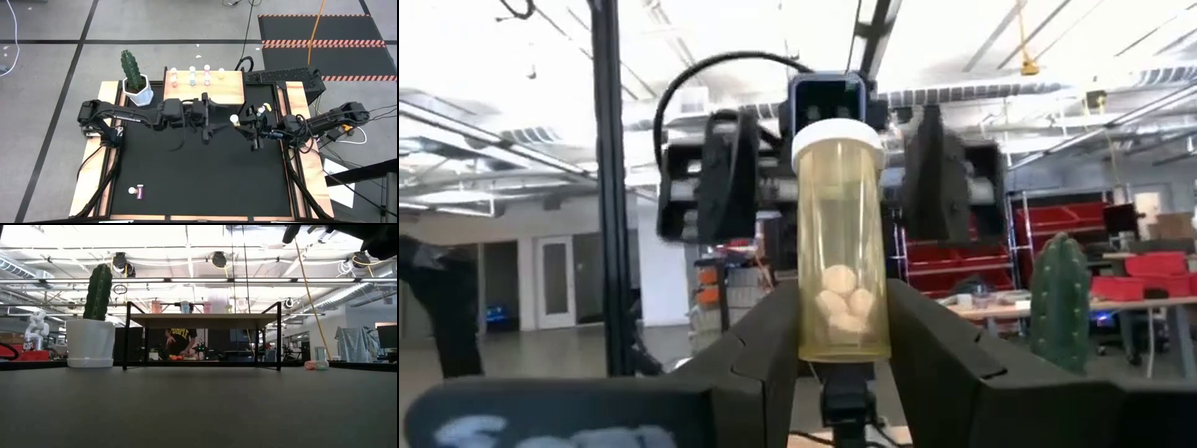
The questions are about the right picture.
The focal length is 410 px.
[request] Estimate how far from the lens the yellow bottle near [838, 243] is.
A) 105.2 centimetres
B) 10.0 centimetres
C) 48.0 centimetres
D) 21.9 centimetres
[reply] B)
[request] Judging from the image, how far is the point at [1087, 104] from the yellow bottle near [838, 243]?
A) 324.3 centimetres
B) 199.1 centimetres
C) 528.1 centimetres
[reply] C)
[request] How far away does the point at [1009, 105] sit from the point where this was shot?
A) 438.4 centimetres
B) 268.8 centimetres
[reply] A)
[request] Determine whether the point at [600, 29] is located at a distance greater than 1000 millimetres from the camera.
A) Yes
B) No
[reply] B)
